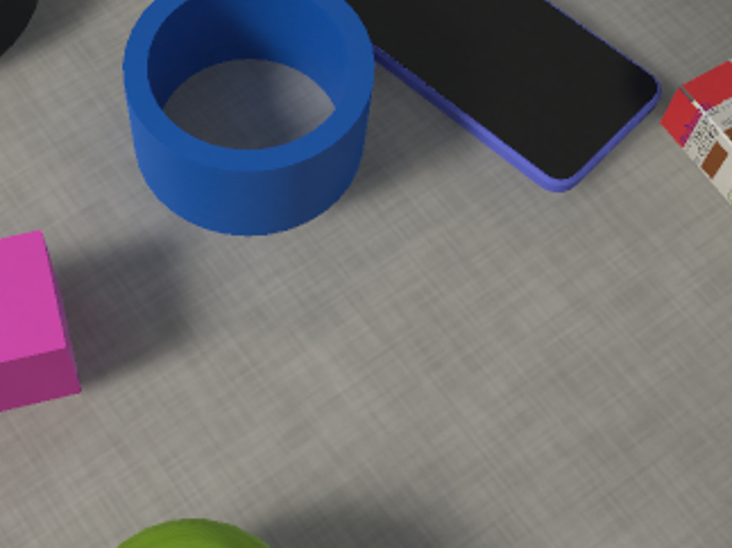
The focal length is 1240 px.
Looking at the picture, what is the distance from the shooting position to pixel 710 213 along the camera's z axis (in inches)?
19.92

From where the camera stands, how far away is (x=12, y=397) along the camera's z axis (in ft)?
1.428

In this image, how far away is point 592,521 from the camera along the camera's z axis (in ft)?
1.457

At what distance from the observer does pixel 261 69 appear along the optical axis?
522 millimetres

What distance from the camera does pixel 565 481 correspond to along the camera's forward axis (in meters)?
0.450

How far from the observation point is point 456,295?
0.481 meters

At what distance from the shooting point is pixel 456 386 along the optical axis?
1.521ft
